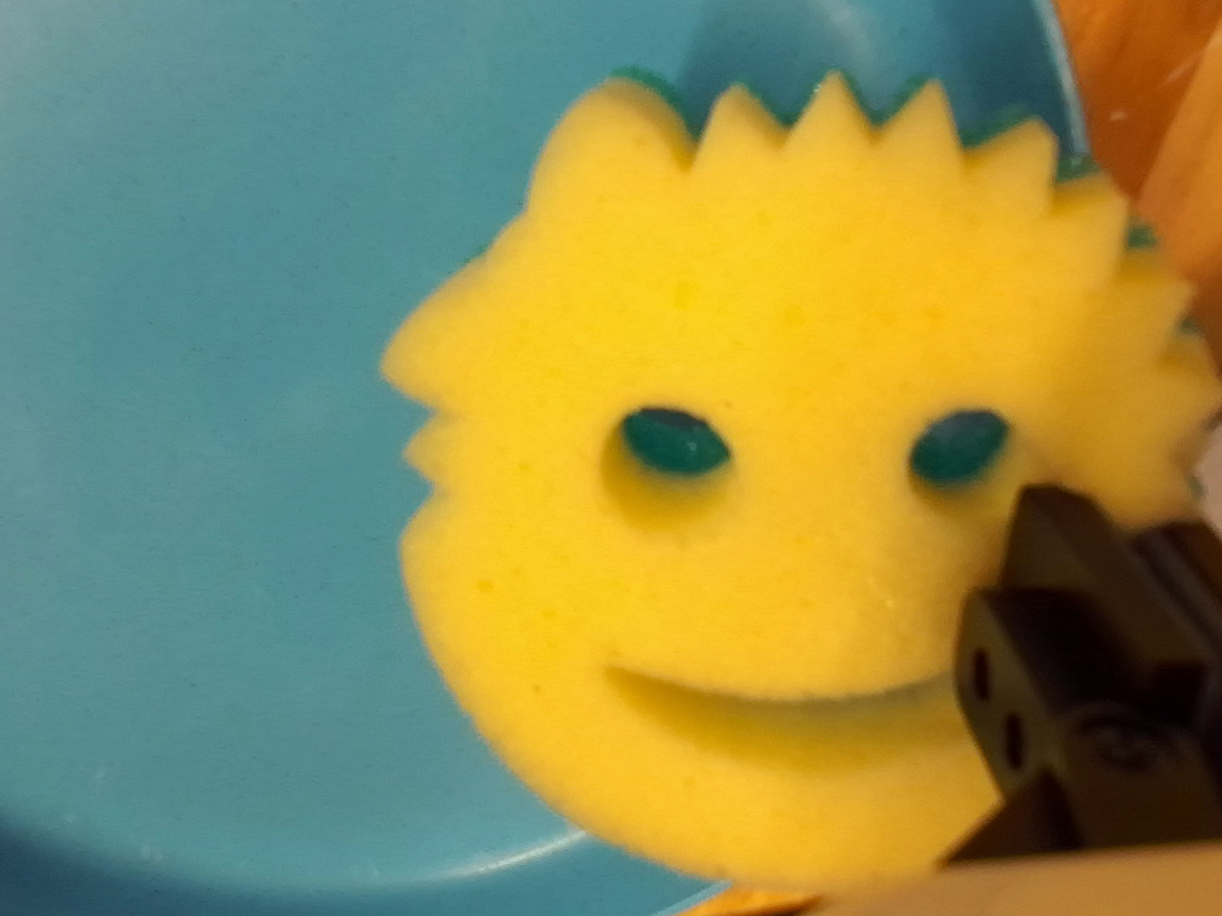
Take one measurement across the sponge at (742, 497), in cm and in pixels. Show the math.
Actual size ~ 9.2 cm
Edge pixels: (544, 797), (976, 145)
Size in the image = sqrt((976 - 544)**2 + (797 - 145)**2) = 782 px
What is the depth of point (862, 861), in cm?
16.7
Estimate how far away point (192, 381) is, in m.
0.216
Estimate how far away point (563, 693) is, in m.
0.161
